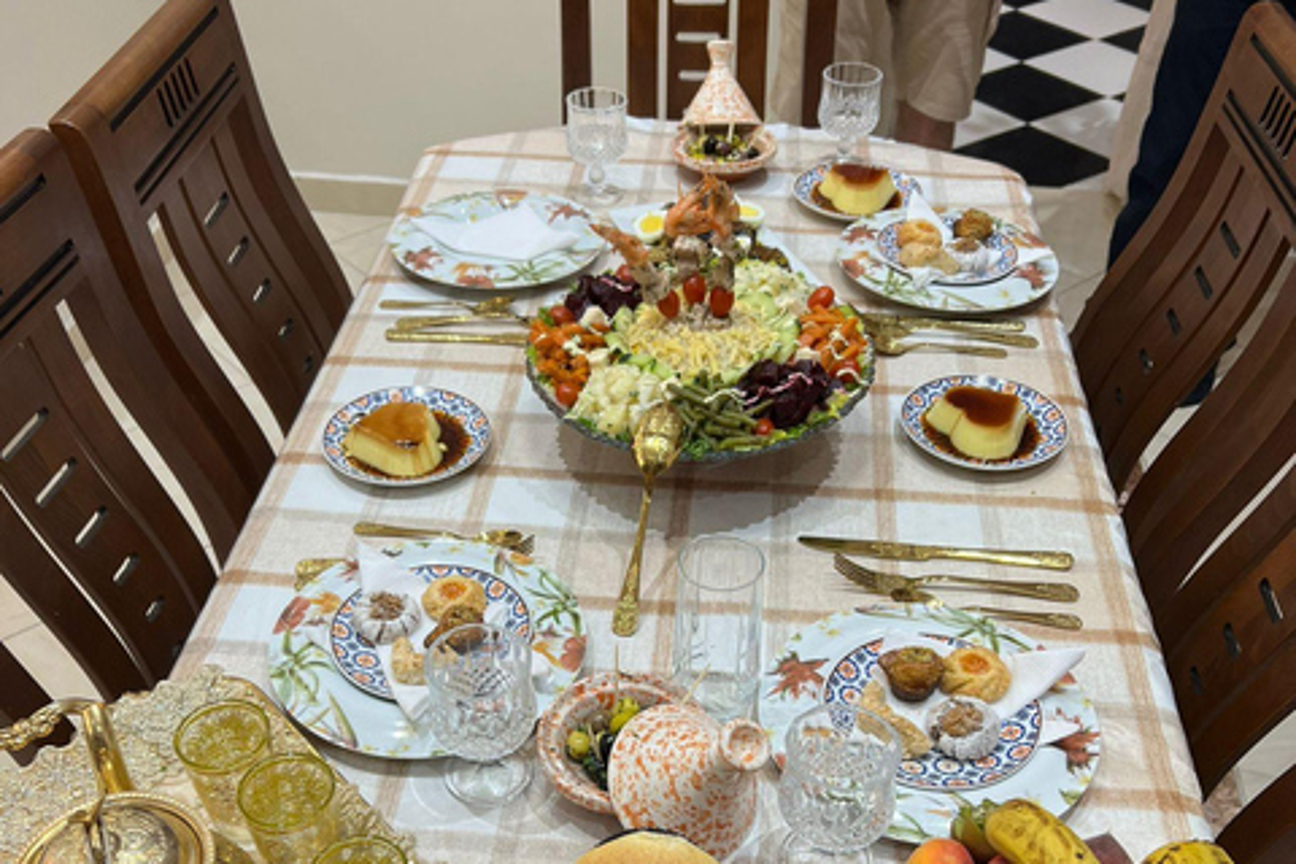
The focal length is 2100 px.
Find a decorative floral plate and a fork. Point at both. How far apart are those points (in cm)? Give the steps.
Decorative floral plate: pixel (938, 778), depth: about 164.0 cm
Fork: pixel (916, 581), depth: about 183.2 cm
Difference in the image plane: about 14.1 cm
Depth difference = 183.2 - 164.0 = 19.2 cm
Straight-line distance = sqrt(difference in the image plane^2 + depth difference^2) = sqrt(14.1^2 + 19.2^2) = 23.8 cm
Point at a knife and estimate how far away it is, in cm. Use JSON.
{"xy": [940, 552], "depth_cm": 186.0}
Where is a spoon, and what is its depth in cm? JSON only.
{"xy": [652, 465], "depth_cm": 185.1}
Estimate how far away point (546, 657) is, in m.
1.72
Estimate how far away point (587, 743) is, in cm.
162.4
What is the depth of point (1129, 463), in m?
2.26
